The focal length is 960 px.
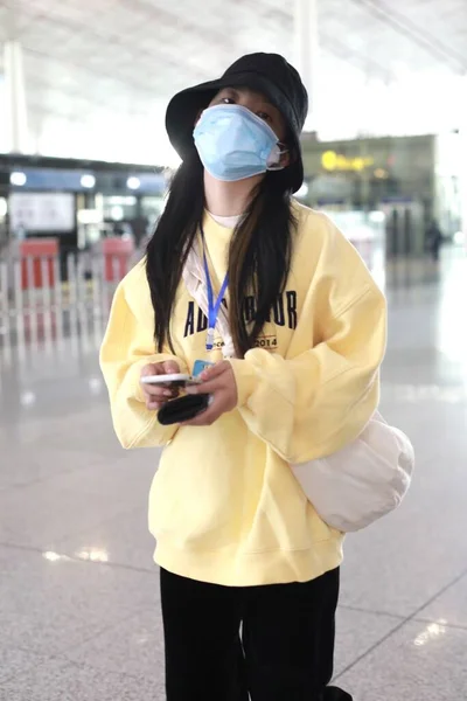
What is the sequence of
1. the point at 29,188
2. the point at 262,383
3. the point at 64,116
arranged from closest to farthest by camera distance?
the point at 262,383 → the point at 29,188 → the point at 64,116

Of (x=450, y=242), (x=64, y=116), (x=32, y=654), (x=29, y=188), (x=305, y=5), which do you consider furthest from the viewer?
(x=64, y=116)

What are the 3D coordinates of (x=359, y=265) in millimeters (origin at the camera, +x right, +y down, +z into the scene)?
(255, -172, 1956)

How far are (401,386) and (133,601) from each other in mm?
5000

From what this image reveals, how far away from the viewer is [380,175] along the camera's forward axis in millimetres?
40875

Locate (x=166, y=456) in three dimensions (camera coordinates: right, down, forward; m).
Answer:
(-0.14, 0.22, 2.04)

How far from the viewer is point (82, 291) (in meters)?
21.5

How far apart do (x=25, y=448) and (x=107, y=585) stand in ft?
8.84

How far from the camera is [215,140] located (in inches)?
76.7

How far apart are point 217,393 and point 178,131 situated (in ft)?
2.36

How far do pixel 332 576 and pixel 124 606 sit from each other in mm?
1805

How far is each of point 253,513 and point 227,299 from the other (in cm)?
44

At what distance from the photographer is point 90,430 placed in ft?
22.6

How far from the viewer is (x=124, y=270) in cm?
2334

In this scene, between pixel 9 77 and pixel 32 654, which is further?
pixel 9 77

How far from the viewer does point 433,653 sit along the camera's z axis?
10.4 feet

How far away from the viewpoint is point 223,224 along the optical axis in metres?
2.02

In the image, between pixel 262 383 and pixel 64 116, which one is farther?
pixel 64 116

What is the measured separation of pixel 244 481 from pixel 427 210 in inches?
1604

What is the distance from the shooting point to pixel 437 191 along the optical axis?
41.8 metres

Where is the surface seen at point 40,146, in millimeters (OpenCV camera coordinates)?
(-12924, -13627, 64375)

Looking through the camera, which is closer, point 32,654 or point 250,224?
point 250,224

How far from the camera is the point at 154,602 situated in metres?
3.69
